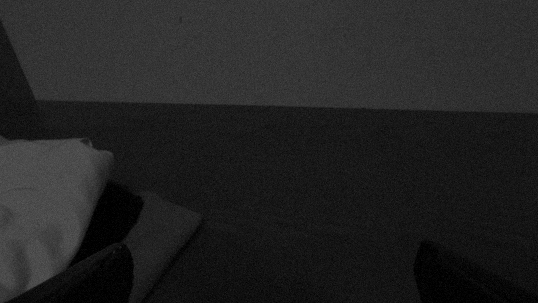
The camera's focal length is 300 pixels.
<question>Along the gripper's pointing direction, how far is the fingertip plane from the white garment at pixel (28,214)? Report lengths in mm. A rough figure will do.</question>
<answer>Around 94 mm</answer>
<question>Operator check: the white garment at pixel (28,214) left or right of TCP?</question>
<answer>Left</answer>
